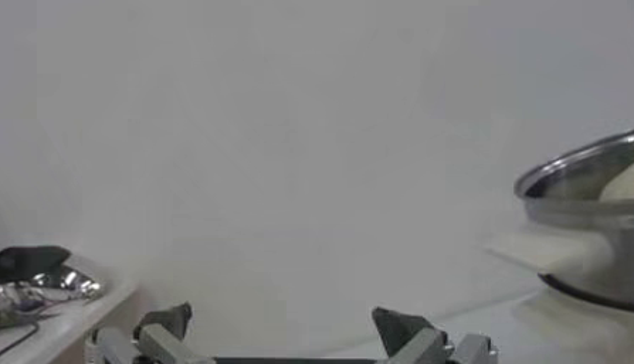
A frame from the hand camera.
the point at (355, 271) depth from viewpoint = 727 millimeters
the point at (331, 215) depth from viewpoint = 721 millimeters
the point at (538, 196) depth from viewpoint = 446 millimeters
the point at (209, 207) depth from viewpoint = 724 millimeters
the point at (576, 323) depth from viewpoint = 347 millimeters
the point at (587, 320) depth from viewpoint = 343 millimeters
